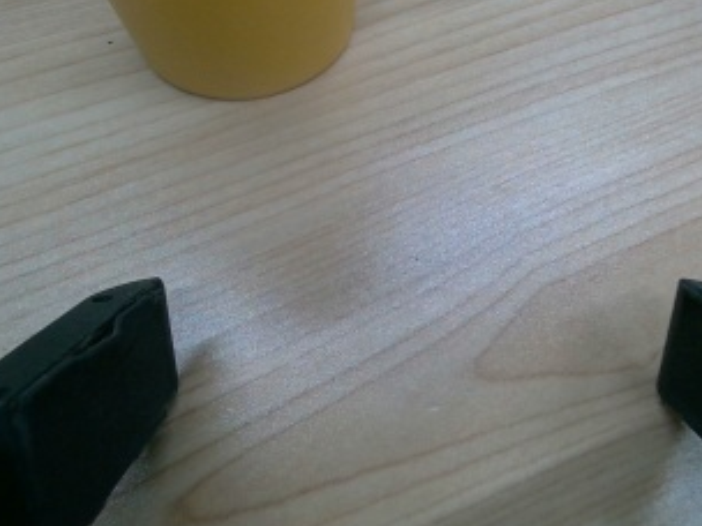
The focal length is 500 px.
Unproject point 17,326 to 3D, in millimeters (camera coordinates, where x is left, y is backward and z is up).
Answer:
(68, -104, -13)

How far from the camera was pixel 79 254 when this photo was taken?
0.111m

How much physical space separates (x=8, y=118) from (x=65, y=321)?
0.290ft

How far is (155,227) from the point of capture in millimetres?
114

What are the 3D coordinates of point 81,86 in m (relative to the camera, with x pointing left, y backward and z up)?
(0.071, -0.135, 0.047)

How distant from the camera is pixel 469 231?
111 millimetres

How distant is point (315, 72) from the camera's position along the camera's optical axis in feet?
0.431

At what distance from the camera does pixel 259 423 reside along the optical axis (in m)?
0.094

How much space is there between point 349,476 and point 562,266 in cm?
6.2

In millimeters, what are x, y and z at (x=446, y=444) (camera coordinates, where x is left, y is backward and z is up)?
(-18, -91, -33)

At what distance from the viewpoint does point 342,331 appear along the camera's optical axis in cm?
10.2

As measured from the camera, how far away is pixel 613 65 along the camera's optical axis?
0.440 feet

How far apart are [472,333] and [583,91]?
76 mm

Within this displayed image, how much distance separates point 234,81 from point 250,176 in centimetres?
2.5

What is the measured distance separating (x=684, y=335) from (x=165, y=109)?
0.409 feet

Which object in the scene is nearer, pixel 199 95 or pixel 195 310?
pixel 195 310

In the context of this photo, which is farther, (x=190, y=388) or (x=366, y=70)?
(x=366, y=70)

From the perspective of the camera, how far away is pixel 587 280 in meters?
0.105

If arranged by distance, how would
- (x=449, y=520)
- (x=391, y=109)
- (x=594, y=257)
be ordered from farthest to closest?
(x=391, y=109) → (x=594, y=257) → (x=449, y=520)

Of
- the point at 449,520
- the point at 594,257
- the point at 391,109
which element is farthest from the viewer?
the point at 391,109

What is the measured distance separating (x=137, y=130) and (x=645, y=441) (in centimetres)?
13.2

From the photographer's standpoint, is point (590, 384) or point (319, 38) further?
point (319, 38)

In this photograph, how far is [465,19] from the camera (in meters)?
0.144
